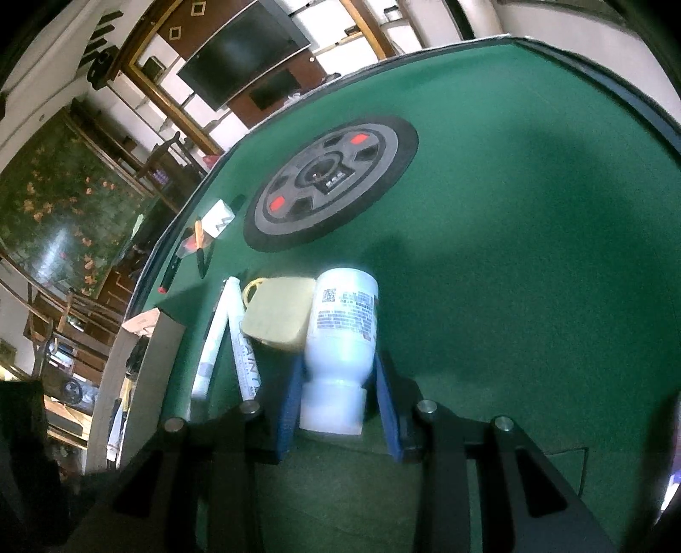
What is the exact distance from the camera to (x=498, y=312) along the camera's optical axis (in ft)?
0.365

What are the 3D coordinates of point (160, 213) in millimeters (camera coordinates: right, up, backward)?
(-1281, 536, -1522)

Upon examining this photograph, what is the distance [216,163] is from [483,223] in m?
0.725

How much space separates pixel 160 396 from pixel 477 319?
0.946 feet

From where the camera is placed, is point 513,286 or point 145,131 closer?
point 513,286

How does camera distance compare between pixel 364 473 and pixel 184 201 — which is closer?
pixel 364 473

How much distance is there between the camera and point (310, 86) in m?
1.872

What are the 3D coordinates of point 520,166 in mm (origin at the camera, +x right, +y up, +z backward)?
(133, 88, -142)

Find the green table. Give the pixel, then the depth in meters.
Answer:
[511,277], 0.116 meters

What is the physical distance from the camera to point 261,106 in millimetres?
2088

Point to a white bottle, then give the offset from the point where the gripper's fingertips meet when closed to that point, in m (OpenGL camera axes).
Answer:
[343,336], offset (0.001, 0.015, 0.015)

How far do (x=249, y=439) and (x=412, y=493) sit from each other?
7.9 centimetres

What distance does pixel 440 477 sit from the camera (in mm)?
48

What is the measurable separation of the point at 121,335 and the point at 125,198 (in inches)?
126.77

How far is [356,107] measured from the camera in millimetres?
353

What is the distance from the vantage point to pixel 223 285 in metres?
0.236

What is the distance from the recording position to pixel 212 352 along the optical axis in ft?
0.653

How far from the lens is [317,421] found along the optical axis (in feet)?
0.332

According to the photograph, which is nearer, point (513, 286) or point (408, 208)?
point (513, 286)
